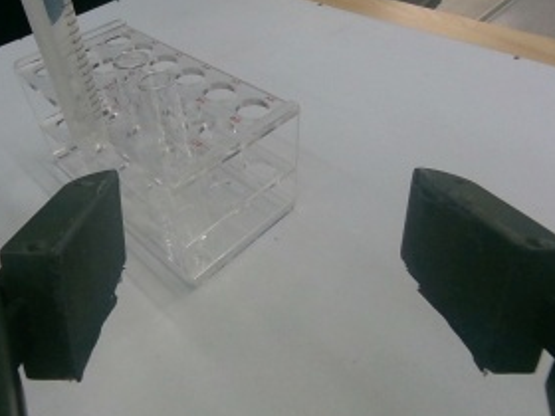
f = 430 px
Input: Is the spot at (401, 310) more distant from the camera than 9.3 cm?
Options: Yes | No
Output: Yes
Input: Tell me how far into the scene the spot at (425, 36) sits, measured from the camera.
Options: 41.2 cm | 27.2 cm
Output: 41.2 cm
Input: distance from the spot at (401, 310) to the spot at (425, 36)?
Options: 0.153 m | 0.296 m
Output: 0.296 m
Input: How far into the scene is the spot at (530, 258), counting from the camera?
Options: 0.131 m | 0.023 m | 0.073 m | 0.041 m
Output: 0.073 m
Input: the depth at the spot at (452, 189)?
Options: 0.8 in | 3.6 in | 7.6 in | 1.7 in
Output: 3.6 in
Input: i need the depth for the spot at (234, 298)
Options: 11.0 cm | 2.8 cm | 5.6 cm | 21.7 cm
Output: 21.7 cm
